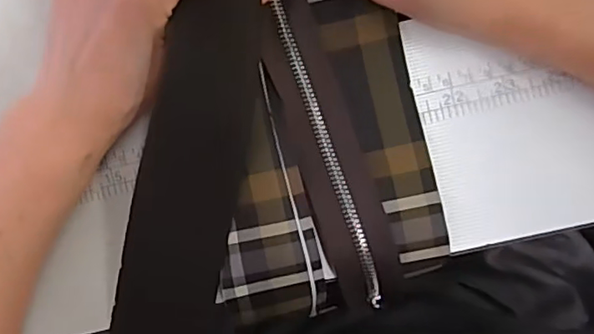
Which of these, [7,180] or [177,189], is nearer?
[7,180]

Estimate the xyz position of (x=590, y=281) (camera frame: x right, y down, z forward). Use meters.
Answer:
(0.226, 0.089, 0.477)

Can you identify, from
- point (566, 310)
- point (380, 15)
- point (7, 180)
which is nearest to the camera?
point (7, 180)

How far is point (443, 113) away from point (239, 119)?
0.10 meters

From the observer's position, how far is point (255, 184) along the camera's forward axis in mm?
281

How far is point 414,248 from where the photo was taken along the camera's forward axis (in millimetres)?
288

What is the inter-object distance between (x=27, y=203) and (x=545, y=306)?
1.227 ft

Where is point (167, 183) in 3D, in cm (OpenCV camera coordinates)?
(-6.1, 0.8, 25.8)

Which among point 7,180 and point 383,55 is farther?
point 383,55

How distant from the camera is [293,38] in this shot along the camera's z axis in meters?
0.28

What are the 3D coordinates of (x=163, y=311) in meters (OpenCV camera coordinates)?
(-0.068, 0.073, 0.280)

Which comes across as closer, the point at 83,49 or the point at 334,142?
the point at 83,49

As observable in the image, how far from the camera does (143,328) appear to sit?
281mm

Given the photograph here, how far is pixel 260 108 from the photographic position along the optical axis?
280 millimetres

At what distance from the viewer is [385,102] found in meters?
0.29

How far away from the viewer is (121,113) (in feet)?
0.81

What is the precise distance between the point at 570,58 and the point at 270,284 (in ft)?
0.56

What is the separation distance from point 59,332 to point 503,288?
1.048 ft

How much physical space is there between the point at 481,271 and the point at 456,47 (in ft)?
0.70

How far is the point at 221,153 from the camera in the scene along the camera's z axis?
26.6 cm

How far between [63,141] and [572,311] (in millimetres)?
384

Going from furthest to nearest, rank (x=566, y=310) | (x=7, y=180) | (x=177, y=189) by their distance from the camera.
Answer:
1. (x=566, y=310)
2. (x=177, y=189)
3. (x=7, y=180)

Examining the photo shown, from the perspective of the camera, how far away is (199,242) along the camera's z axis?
0.893ft
